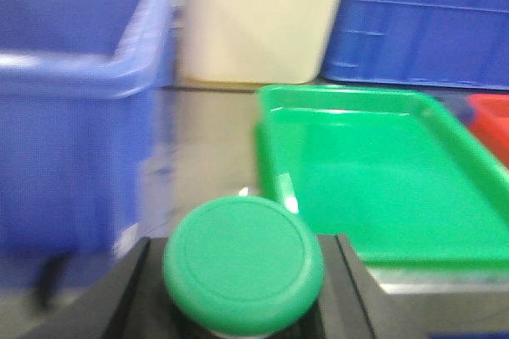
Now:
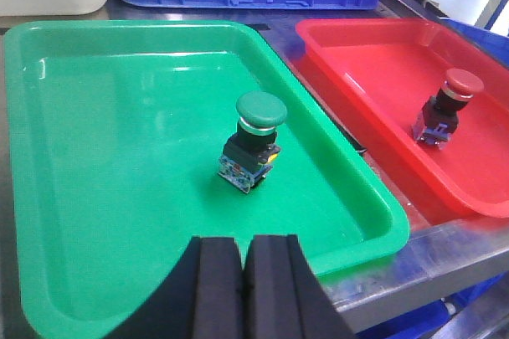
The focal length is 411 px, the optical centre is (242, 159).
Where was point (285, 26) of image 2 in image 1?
[458, 100]
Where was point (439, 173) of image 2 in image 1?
out of view
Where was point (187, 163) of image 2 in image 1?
[377, 180]
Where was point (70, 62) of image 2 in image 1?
[294, 111]
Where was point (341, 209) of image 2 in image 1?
[506, 230]
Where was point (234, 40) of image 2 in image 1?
[416, 105]
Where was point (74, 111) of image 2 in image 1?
[298, 140]
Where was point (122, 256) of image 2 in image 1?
[334, 222]
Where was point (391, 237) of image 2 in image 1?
out of view
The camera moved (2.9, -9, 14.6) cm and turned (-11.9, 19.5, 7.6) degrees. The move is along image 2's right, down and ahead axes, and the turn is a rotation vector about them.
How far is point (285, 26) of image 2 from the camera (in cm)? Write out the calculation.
Same point in image 1: (458, 100)
Lens distortion: small
Without the rotation = (458, 100) rotated by (11.9, -19.5, -7.6) degrees = (294, 2)
Parallax in y = 2 - 26 = -24 px
Pixels from centre = 2 - 159 = -157 px
Depth = (focal length * move down - pixels from centre * move ahead) / parallax = (411 * (-9) - (-157) * 14.6) / (-24) = (-3699 - (-2292.2)) / (-24) = -1406.8 / (-24) = 58.6 cm
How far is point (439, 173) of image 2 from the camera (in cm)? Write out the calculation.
Same point in image 1: out of view, so can't triangulate
Depth: about 35.5 cm
